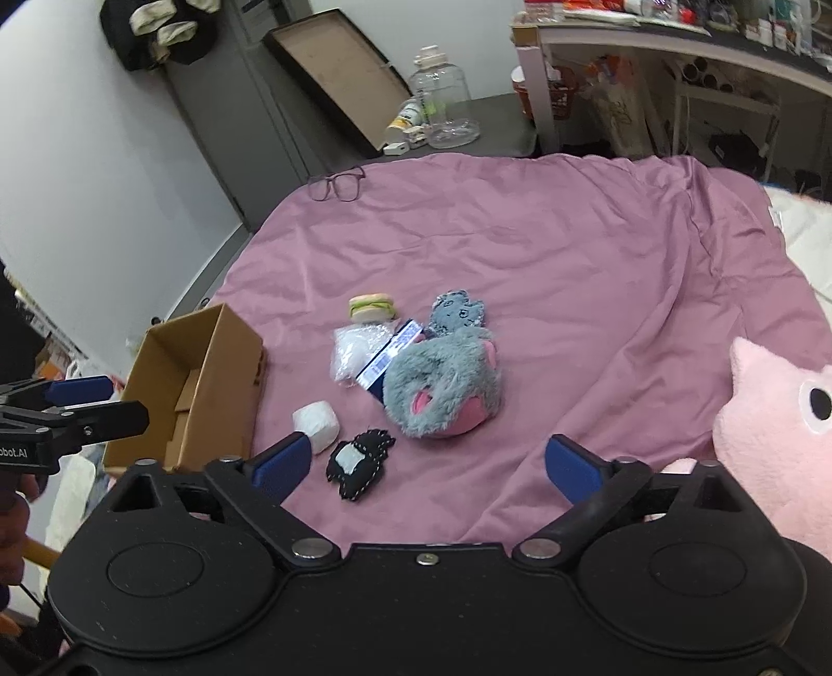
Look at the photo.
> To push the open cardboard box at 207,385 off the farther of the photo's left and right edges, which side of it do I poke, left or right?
left
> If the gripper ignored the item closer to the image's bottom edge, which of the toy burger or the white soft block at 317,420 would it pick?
the toy burger
